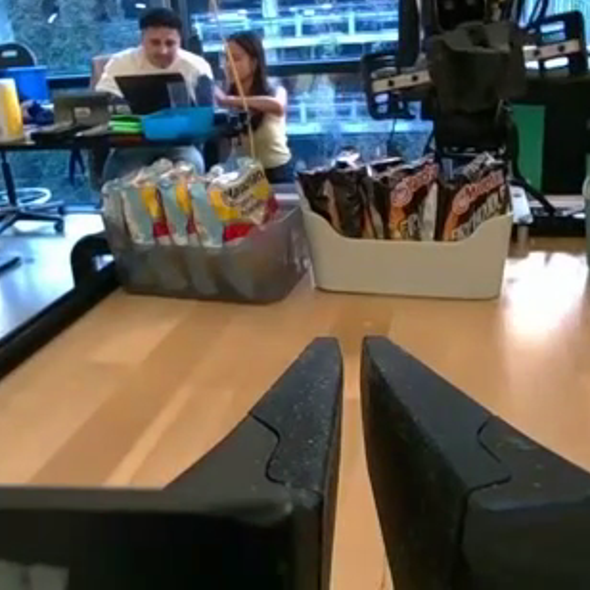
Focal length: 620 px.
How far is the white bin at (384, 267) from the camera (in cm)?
57.2
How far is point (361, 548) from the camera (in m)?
0.313
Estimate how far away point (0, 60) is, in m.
3.308
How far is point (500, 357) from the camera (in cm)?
47.6
